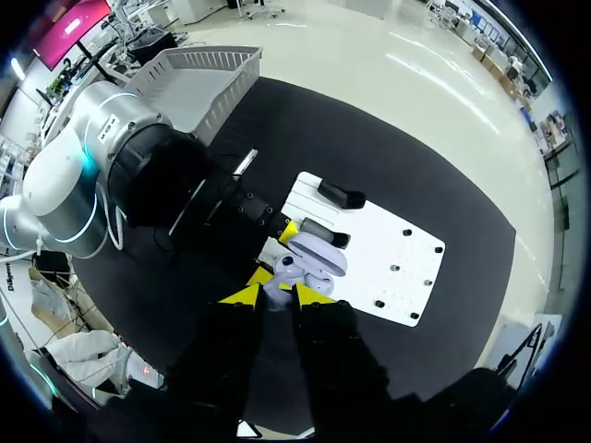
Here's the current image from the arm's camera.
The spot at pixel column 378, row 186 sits 296 millimeters from the camera.
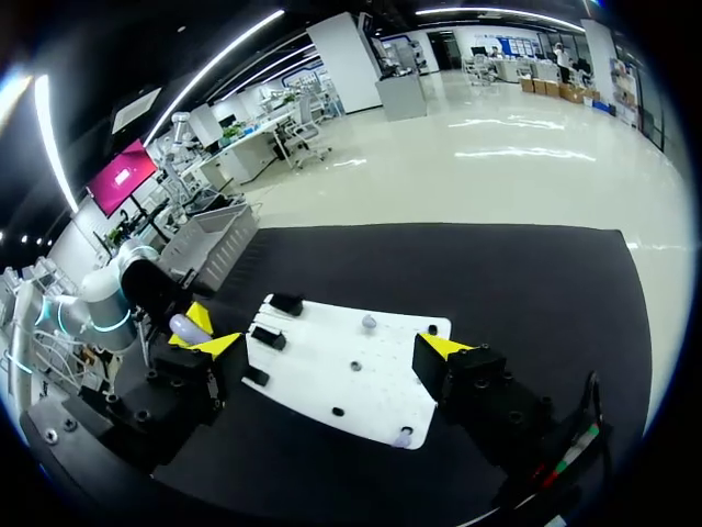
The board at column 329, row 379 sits 256 millimeters from the camera.
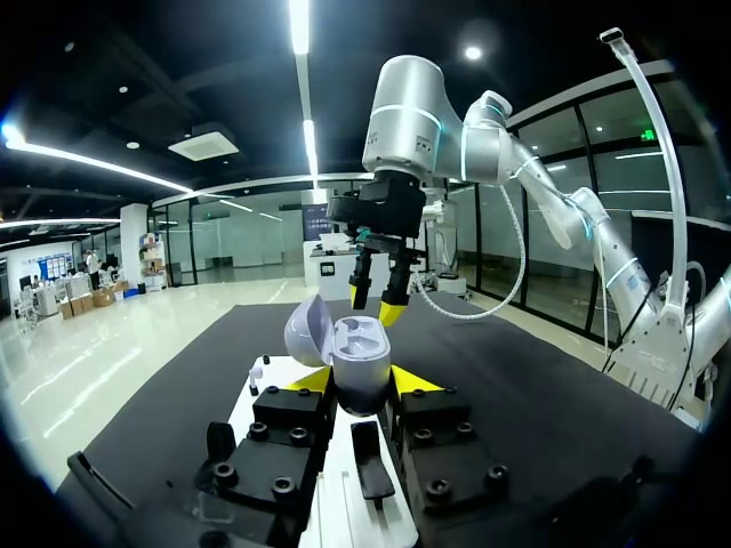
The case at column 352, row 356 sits 97 millimeters from the camera.
